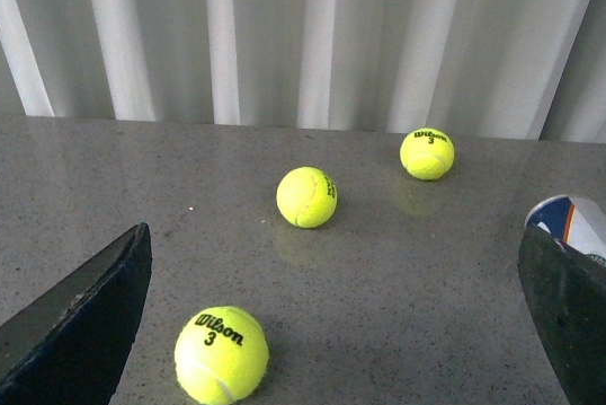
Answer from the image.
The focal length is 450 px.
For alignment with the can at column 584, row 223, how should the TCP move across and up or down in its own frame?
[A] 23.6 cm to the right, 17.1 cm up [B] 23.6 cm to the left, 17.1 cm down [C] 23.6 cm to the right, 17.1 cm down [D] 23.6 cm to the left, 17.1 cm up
C
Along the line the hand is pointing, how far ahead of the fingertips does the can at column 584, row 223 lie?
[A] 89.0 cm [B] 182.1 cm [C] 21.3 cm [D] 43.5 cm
C
